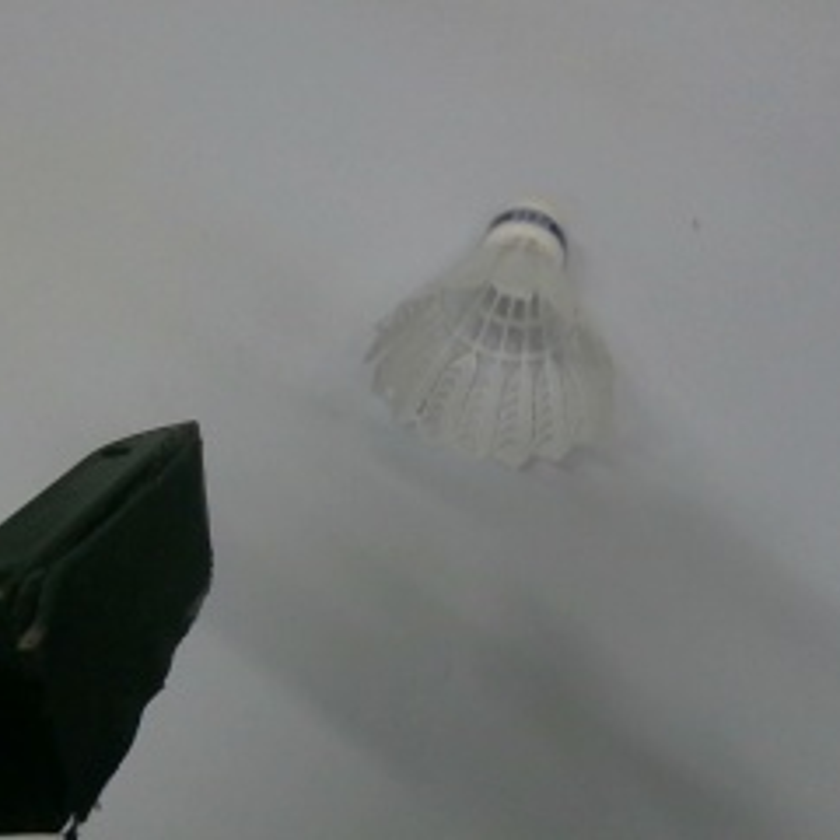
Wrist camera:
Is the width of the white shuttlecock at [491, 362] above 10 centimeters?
no
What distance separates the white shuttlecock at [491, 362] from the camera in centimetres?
23.3 centimeters
